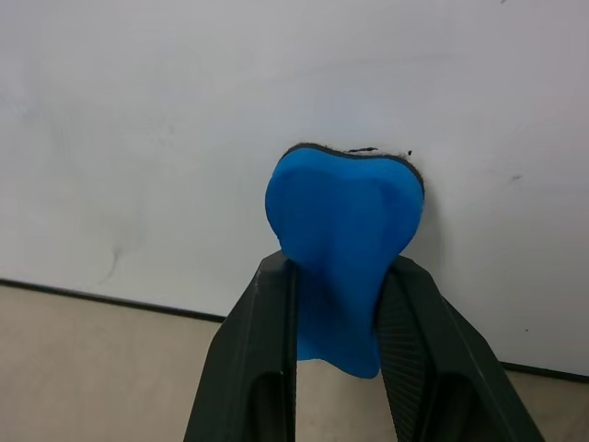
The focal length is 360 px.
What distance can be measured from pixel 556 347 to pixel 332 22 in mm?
121

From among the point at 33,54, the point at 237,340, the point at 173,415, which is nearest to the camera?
the point at 237,340

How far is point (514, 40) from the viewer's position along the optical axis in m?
0.071

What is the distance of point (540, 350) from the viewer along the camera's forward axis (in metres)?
0.119

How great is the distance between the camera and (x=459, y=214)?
0.310 ft

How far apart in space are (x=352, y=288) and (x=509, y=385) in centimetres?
3.6

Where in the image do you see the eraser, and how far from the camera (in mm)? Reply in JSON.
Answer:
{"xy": [344, 240], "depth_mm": 81}

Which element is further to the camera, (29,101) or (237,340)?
(29,101)

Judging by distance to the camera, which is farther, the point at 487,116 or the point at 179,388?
the point at 179,388

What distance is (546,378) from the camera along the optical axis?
0.125 m

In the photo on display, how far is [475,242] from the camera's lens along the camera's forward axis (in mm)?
99

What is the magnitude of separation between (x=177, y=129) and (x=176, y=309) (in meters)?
0.076

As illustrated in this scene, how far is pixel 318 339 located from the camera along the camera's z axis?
0.313ft

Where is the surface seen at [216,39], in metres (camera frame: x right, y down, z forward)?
(-0.016, -0.041, 0.081)

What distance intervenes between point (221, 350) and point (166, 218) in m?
0.059

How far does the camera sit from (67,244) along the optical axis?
4.93 inches

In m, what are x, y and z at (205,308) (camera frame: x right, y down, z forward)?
(-0.032, 0.034, 0.138)

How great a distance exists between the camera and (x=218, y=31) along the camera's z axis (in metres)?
0.080
